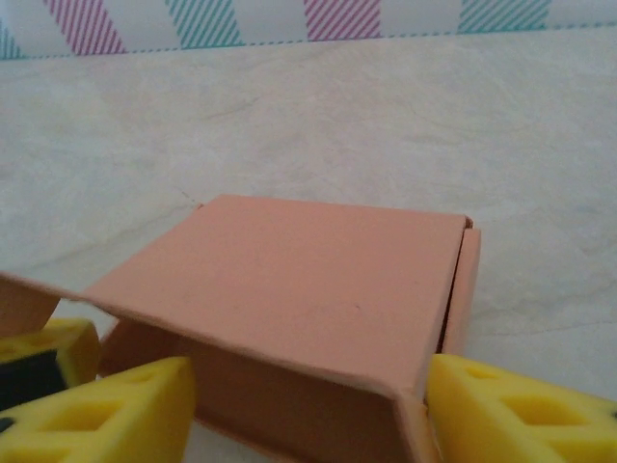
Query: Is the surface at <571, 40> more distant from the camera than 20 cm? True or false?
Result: True.
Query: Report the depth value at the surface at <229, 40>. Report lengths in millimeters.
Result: I'd estimate 485 mm.
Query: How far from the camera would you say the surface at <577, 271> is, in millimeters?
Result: The surface at <577, 271> sits about 208 mm away.
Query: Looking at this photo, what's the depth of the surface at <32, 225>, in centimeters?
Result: I'd estimate 29.8 cm.
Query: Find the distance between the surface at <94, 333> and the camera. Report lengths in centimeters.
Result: About 16.9 cm from the camera.
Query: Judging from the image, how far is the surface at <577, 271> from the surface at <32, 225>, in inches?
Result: Just about 14.9 in.
